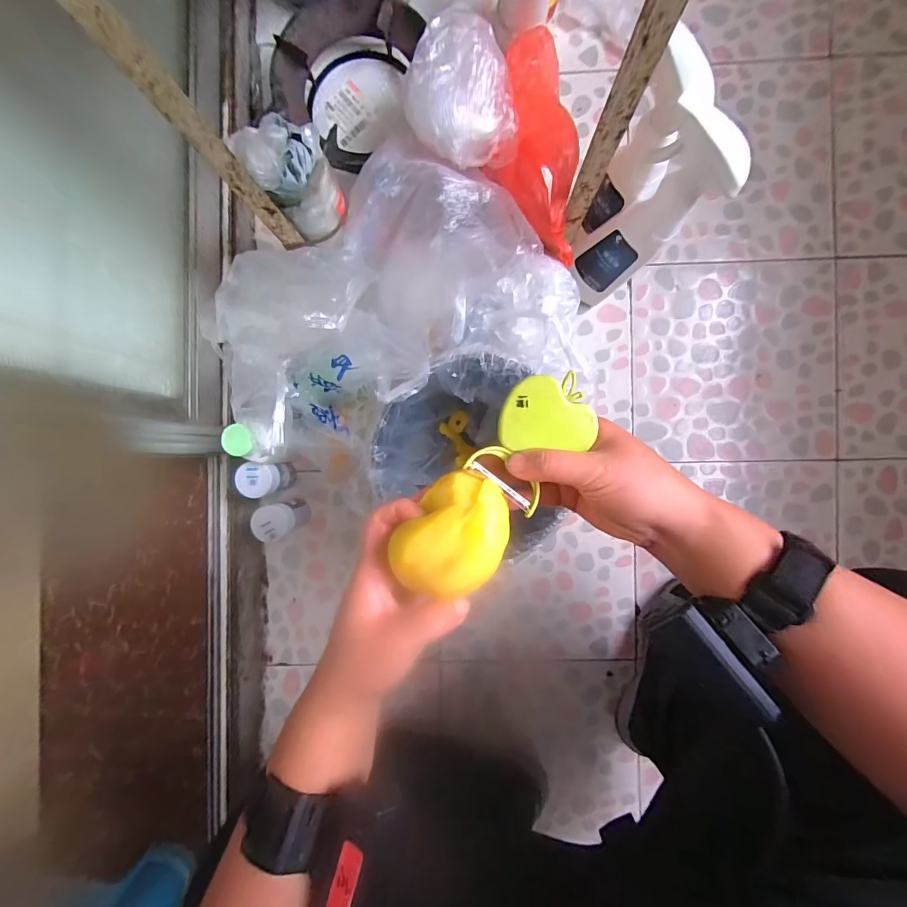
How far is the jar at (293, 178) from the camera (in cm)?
41.3
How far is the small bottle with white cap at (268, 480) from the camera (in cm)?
54.6
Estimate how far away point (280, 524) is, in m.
0.527
